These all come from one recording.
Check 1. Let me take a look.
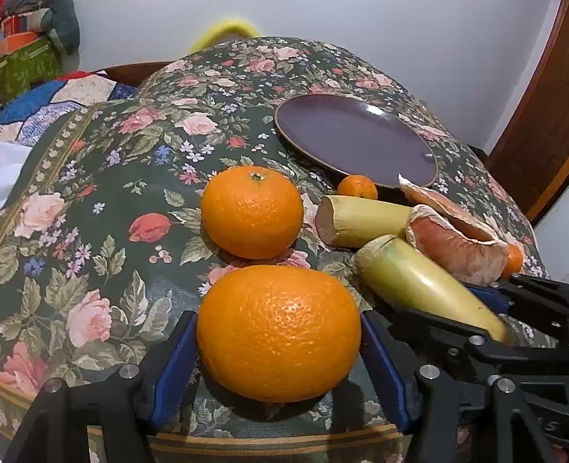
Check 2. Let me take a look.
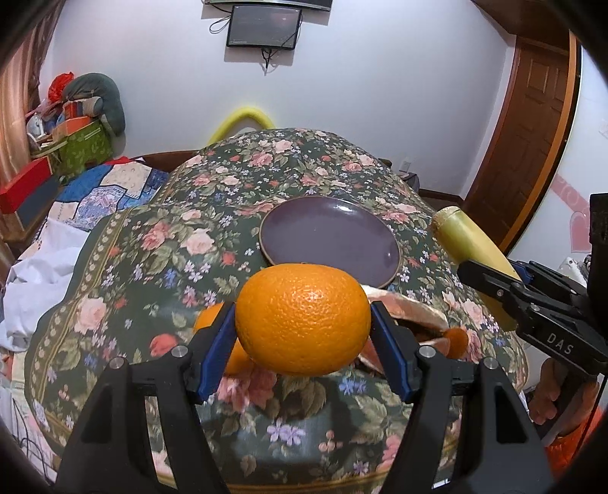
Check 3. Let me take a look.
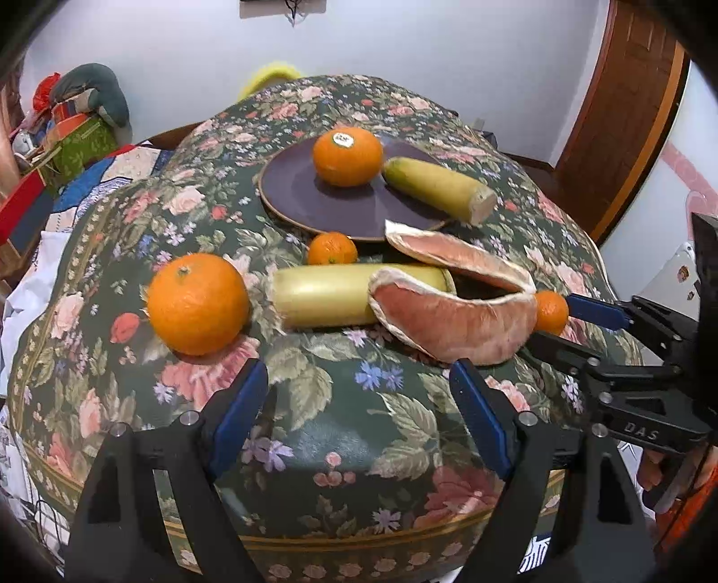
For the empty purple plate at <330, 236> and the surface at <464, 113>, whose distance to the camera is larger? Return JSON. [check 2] {"result": "surface at <464, 113>"}
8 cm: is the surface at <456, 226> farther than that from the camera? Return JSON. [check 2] {"result": true}
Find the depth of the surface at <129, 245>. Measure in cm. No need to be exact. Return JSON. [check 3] {"result_cm": 18}
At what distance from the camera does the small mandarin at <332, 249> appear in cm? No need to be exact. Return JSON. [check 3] {"result_cm": 17}
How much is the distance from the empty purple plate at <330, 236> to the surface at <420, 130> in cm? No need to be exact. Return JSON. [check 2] {"result_cm": 171}
